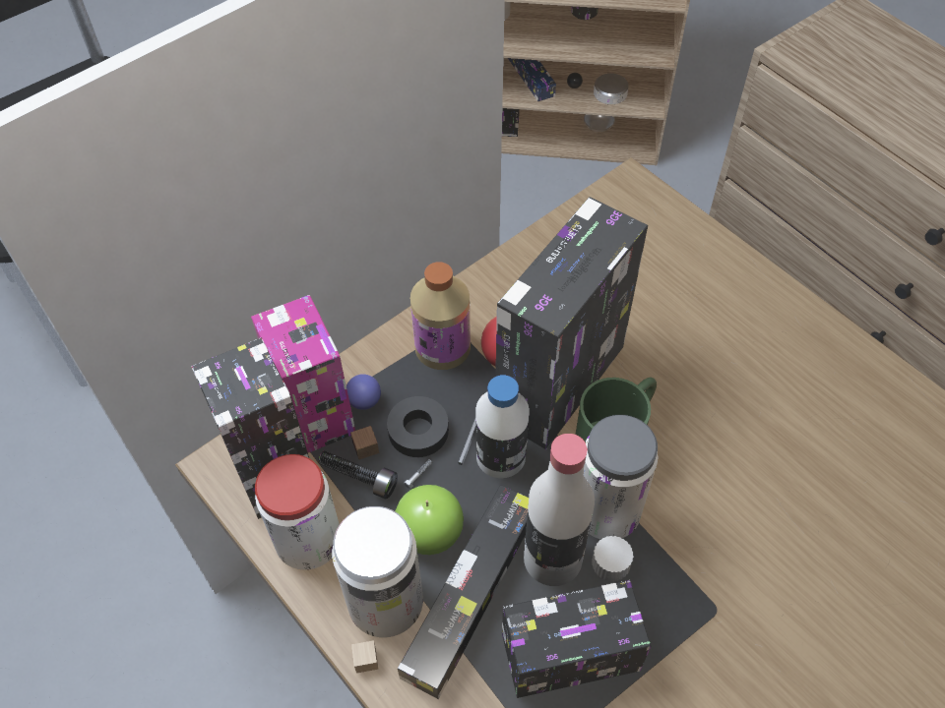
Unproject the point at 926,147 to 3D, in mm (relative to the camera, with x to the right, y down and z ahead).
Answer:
(734, -335, 1618)

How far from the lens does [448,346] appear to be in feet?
3.680

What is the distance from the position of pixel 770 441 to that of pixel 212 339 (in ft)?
2.594

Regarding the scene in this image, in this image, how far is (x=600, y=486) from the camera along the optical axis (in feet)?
3.096

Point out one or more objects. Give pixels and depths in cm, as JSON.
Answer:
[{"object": "jar", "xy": [619, 473], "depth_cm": 91.8}, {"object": "block", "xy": [364, 657], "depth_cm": 95.2}]

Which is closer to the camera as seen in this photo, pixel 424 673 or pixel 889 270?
pixel 424 673

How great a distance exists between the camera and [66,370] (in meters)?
2.262

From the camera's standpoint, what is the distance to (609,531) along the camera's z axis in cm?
101.4

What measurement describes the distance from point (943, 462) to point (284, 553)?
70.9 cm

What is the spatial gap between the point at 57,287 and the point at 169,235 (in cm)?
14.9

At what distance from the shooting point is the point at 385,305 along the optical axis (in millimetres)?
1700

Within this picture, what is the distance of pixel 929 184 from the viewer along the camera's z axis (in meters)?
1.595

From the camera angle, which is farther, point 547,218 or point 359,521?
point 547,218

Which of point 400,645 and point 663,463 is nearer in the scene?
point 400,645

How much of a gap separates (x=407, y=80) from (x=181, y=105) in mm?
347

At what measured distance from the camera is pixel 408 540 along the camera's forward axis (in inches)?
34.58

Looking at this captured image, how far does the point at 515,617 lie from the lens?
91.5 centimetres

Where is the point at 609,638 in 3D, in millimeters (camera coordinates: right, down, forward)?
(124, 257, 903)
